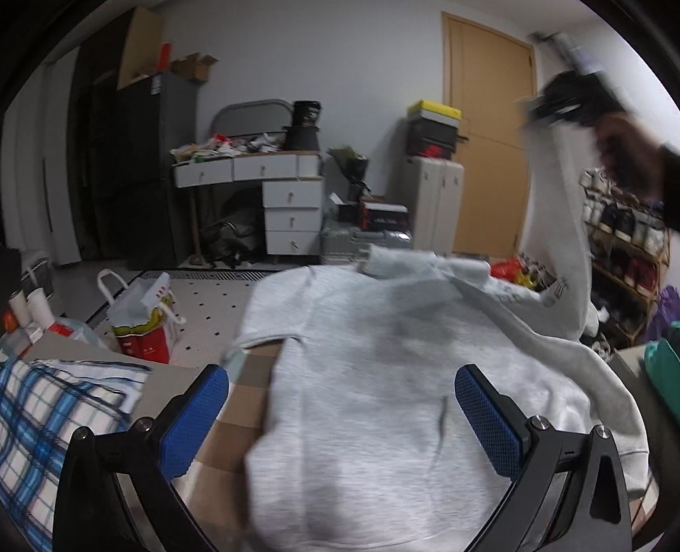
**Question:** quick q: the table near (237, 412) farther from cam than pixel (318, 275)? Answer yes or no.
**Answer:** no

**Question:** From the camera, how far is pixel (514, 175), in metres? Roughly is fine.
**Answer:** I'd say 1.75 metres.

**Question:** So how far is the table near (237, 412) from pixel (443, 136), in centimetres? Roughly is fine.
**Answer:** Straight line: 164 centimetres.

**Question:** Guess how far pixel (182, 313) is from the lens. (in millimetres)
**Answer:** 1115 millimetres.

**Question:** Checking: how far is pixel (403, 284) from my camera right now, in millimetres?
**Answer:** Looks like 551 millimetres.

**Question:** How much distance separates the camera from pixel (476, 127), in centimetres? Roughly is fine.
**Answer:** I'd estimate 161 centimetres.

